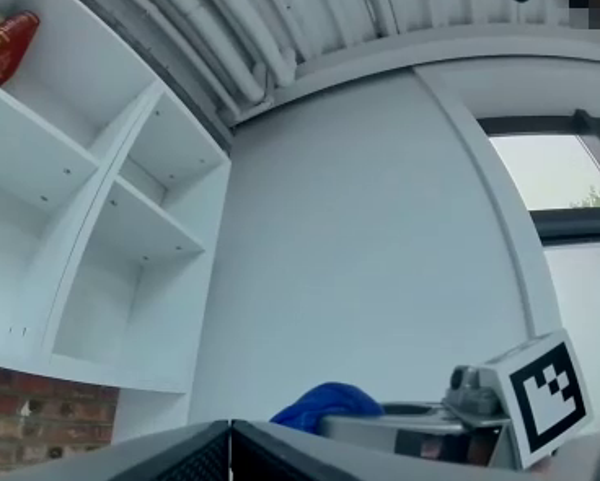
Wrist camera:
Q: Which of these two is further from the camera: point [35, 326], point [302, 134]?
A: Point [302, 134]
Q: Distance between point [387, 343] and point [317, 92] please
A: About 4.7 ft
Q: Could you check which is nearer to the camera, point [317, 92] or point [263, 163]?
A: Point [263, 163]
